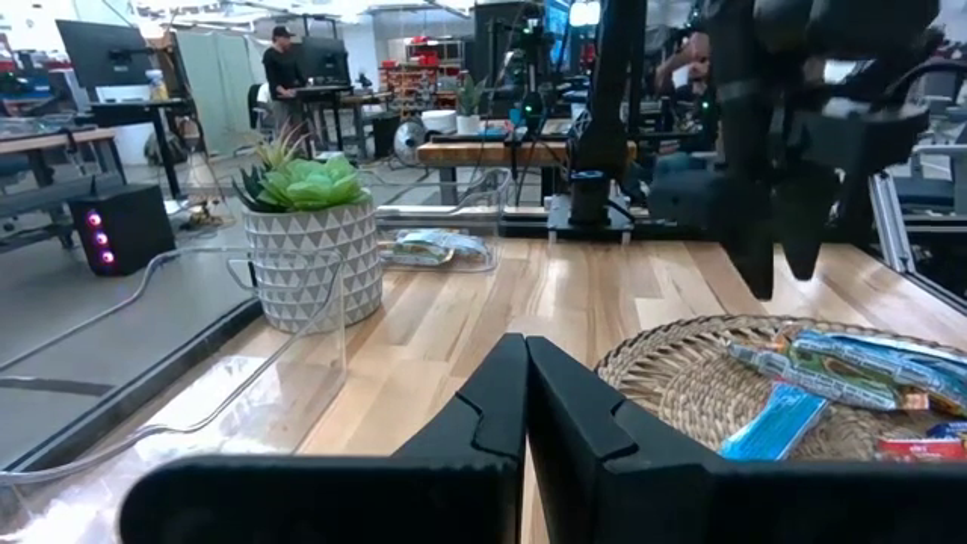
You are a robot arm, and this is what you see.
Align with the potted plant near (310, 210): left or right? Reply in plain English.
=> It's left for the potted plant near (310, 210).
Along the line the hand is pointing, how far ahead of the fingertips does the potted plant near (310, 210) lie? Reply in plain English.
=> That'd be 36.6 cm.
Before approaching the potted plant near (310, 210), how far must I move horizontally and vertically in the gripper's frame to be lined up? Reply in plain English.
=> It's 18.1 cm to the left and 4.6 cm down in the gripper's frame.
